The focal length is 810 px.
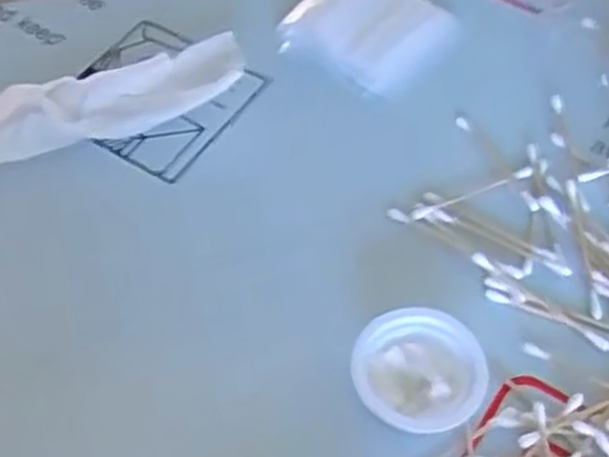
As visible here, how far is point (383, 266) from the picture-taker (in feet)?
1.285

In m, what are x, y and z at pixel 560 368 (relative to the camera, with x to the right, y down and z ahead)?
(0.114, 0.062, 0.361)

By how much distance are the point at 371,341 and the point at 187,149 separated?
15.6 cm

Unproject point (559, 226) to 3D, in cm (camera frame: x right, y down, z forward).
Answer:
(12.6, -0.1, 40.1)

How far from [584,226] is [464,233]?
59mm

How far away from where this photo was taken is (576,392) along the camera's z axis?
350 mm

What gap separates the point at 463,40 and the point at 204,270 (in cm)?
21.2

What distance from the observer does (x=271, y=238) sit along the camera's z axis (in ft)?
1.319

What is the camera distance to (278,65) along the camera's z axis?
0.467 m

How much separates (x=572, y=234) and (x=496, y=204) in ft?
0.129

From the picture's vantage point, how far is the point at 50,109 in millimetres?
417

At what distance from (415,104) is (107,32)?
0.190m

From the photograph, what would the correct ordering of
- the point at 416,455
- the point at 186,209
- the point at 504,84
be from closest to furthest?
1. the point at 416,455
2. the point at 186,209
3. the point at 504,84

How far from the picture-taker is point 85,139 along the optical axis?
0.421 metres

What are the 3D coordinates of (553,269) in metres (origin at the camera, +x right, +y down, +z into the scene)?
(0.119, 0.019, 0.388)

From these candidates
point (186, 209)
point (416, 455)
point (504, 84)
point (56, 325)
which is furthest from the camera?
point (504, 84)

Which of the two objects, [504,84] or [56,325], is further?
[504,84]

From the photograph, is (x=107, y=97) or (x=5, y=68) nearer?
(x=107, y=97)

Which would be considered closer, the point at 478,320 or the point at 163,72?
the point at 478,320

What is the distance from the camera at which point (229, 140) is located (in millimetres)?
441

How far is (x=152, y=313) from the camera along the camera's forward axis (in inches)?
14.98

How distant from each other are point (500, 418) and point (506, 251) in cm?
8.6

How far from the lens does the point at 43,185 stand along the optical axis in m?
0.411
